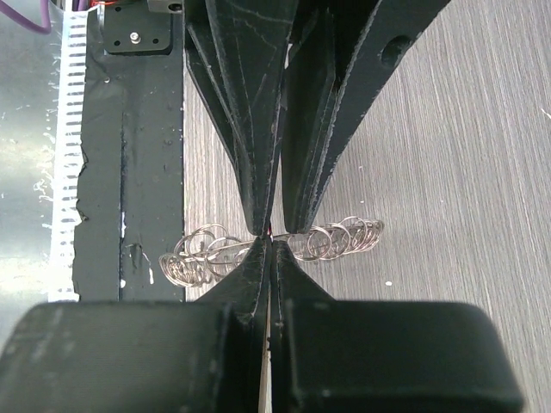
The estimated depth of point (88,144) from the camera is 33.4cm.
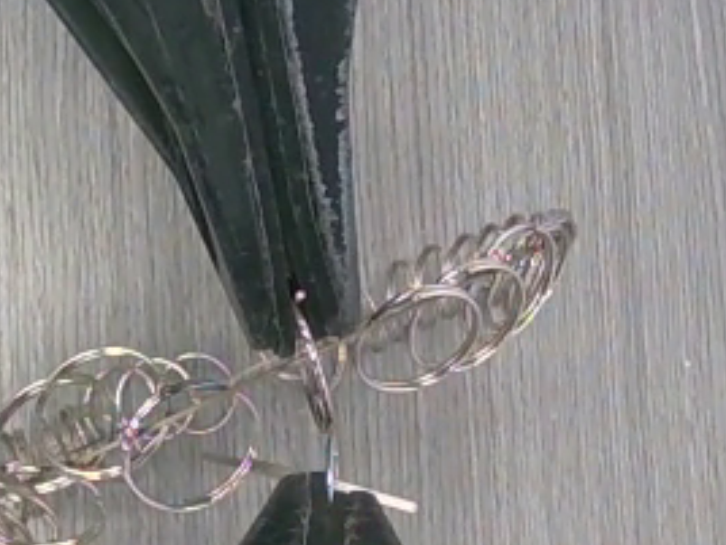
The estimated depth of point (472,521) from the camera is 31.1cm.
